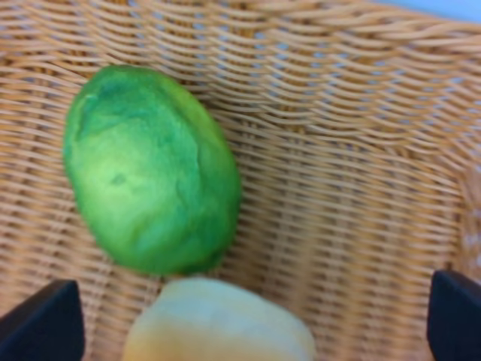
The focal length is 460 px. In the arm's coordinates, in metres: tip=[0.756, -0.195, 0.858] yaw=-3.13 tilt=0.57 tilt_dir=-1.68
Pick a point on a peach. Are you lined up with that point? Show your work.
Peach: pixel (218, 320)
Going straight down, the gripper lands at: (235, 285)
Error right in the image ≈ -0.006 m
Error up in the image ≈ -0.011 m
Image right, in the arm's axes = (cos(yaw), sin(yaw)) = (cos(-3.13), sin(-3.13)) = (-1.000, -0.012)
Image up, in the arm's axes = (-sin(yaw), cos(yaw)) = (0.012, -1.000)
Move = error right · image right + error up · image up = -0.006 · (-1.000, -0.012) + (-0.011) · (0.012, -1.000) = (0.006, 0.011) m
New position = tip + move = (0.756, -0.195) + (0.006, 0.011) = (0.762, -0.184) m
Distance to move = √(0.006² + 0.011²) = 0.013 m
Lined up (within 0.02 m)? 0.013 < 0.02, so yes
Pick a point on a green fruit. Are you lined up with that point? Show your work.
Green fruit: pixel (150, 170)
Going straight down, the gripper lands at: (235, 285)
Error right in the image ≈ -0.031 m
Error up in the image ≈ 0.041 m
Image right, in the arm's axes = (cos(yaw), sin(yaw)) = (cos(-3.13), sin(-3.13)) = (-1.000, -0.012)
Image up, in the arm's axes = (-sin(yaw), cos(yaw)) = (0.012, -1.000)
Move = error right · image right + error up · image up = -0.031 · (-1.000, -0.012) + 0.041 · (0.012, -1.000) = (0.031, -0.041) m
New position = tip + move = (0.756, -0.195) + (0.031, -0.041) = (0.787, -0.236) m
Distance to move = √(0.031² + (-0.041)²) = 0.051 m
Lined up (within 0.02 m)? 0.051 ≥ 0.02, so no
